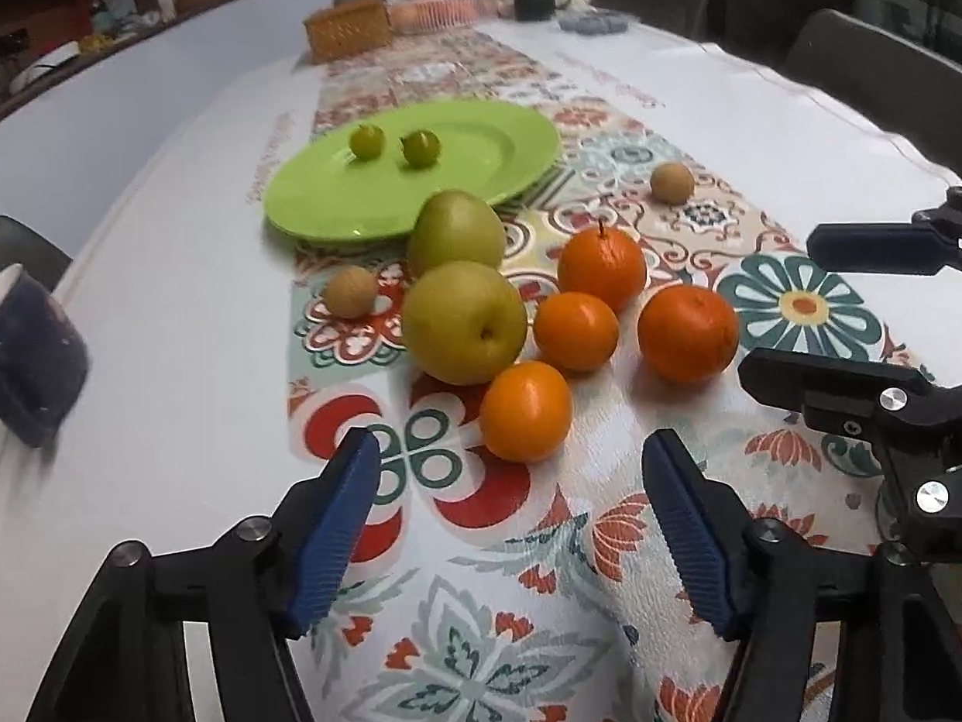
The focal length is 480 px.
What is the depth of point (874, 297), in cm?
20.8
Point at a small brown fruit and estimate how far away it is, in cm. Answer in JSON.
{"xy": [350, 292], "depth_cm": 22.0}
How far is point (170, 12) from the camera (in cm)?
127.7
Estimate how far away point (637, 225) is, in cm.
26.8
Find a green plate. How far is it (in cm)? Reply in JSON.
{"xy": [328, 194], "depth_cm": 32.5}
